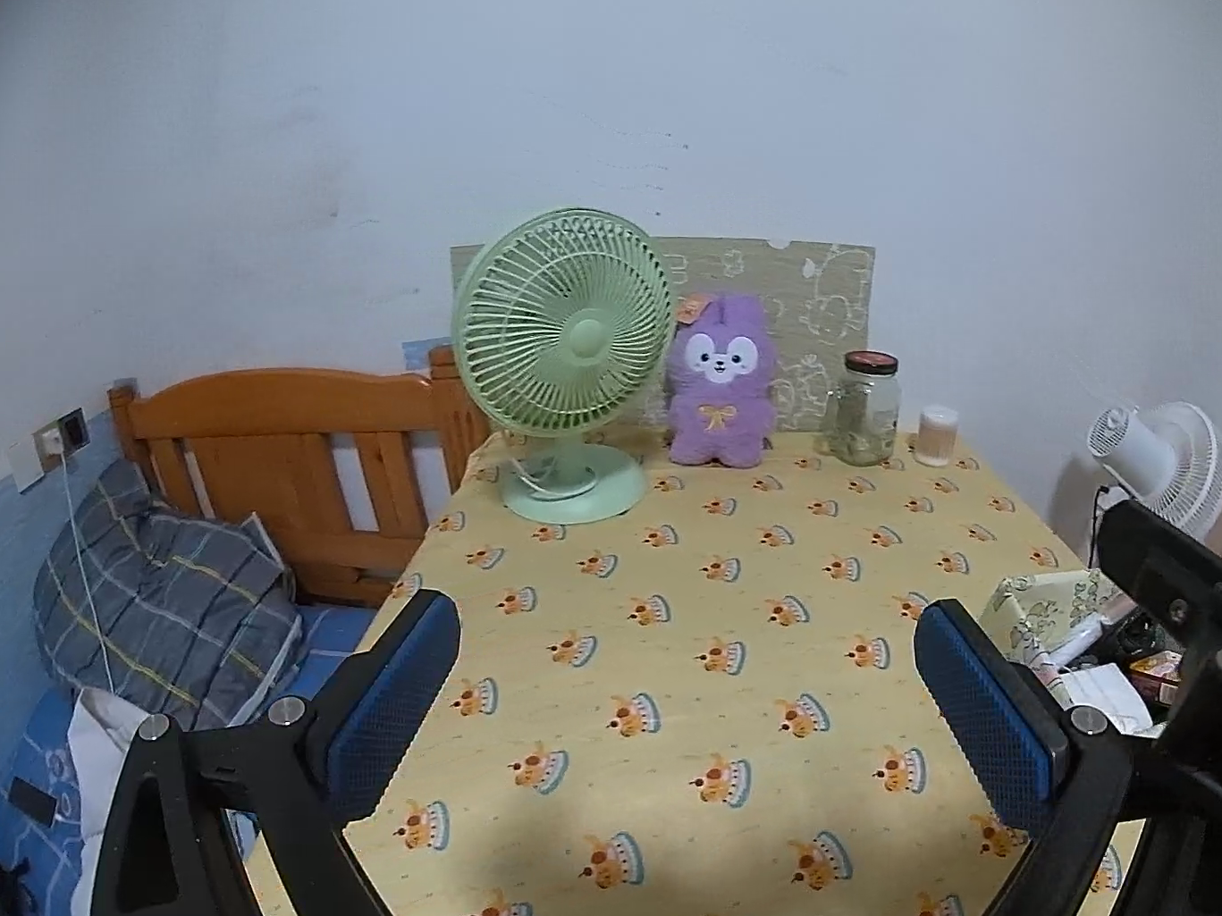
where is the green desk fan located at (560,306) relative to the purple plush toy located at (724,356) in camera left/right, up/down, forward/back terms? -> left 156 mm, up 10 mm and back 228 mm
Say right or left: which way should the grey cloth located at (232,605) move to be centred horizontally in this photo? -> right
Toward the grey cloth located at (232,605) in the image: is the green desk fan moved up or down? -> down
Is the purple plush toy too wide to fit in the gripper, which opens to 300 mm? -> no
